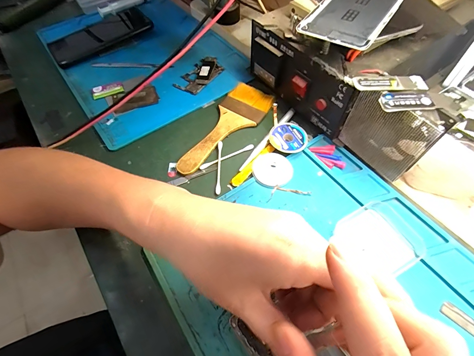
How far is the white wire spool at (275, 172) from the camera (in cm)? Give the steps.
Opposite edges: (252, 170), (293, 170)
True size parallel to the image plane ≈ 4.7 cm
Size in pixels = 293 - 252 = 41 px
Focal length ≈ 260 px
Depth = focal length × true size / size in pixels = 260 × 4.7 / 41 = 29.8 cm
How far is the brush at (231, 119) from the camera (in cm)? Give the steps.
Opposite edges: (256, 89), (184, 175)
True size parallel to the image plane ≈ 14.4 cm
Size in pixels = √((256 - 184)² + (175 - 89)²) = 112 px
Depth = focal length × true size / size in pixels = 260 × 14.4 / 112 = 33.4 cm
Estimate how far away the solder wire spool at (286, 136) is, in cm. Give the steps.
Opposite edges: (268, 139), (308, 139)
True size parallel to the image plane ≈ 4.8 cm
Size in pixels = 308 - 268 = 40 px
Depth = focal length × true size / size in pixels = 260 × 4.8 / 40 = 31.2 cm
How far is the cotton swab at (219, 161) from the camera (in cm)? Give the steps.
Opposite edges: (219, 141), (217, 195)
True size parallel to the image plane ≈ 6.4 cm
Size in pixels = √((219 - 217)² + (195 - 141)²) = 54 px
Depth = focal length × true size / size in pixels = 260 × 6.4 / 54 = 30.8 cm
